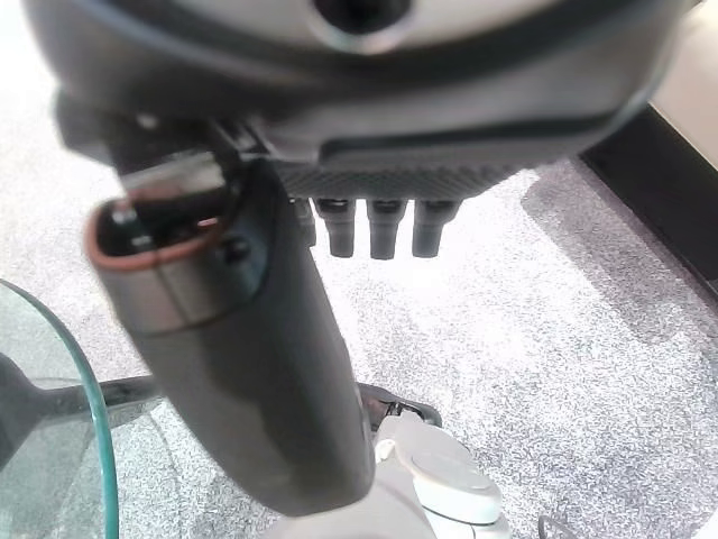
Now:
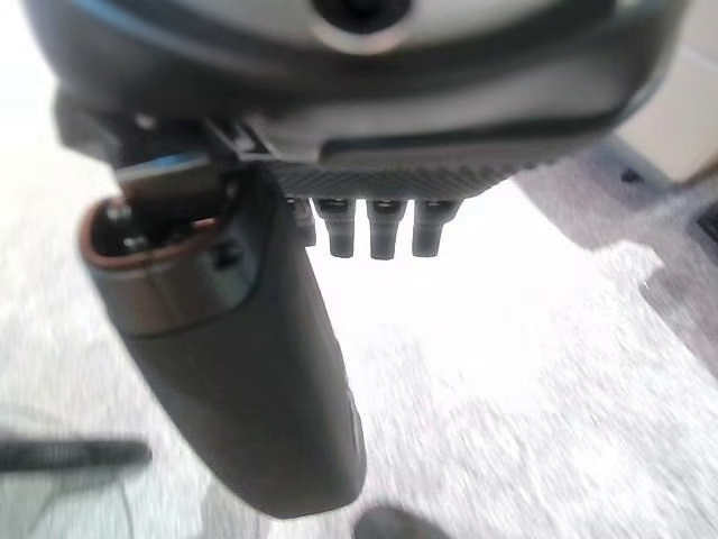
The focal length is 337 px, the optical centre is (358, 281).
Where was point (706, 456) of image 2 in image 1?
[561, 314]
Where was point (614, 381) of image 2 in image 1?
[500, 271]
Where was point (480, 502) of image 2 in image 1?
[410, 365]
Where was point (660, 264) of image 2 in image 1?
[539, 178]
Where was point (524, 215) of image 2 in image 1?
hidden
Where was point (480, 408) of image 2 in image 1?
[408, 303]
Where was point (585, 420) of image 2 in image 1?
[480, 301]
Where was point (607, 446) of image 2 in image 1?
[494, 316]
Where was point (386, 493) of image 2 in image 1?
hidden
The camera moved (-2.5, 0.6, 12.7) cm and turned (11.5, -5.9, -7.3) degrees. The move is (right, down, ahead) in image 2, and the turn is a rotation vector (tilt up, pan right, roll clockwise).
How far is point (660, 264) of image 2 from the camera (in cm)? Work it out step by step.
Match in image 1: (539, 178)
Lens distortion: small
With the camera's turn undone = (539, 178) rotated by (-11.5, 5.9, 7.3) degrees = (587, 271)
Disparity in x = 587 - 660 = -73 px
Pixels from centre = 587 - 358 = 229 px
Depth = (focal length · move right - pixels from centre · move ahead) / disparity = (337 · (-2.5) - 229 · 12.7) / (-73) = (-842.5 - 2908.3) / (-73) = -3750.8 / (-73) = 51.4 cm
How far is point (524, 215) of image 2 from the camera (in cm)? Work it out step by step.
Match in image 1: hidden, so can't triangulate
Depth ≈ 58.3 cm
